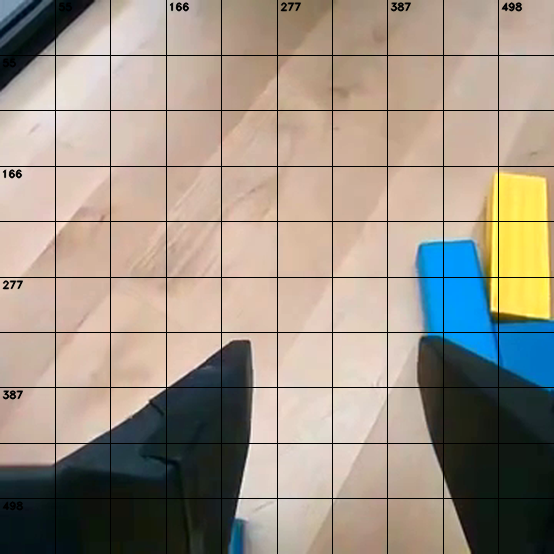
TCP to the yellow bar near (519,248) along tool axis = 11.3 cm
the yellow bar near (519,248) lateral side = Right
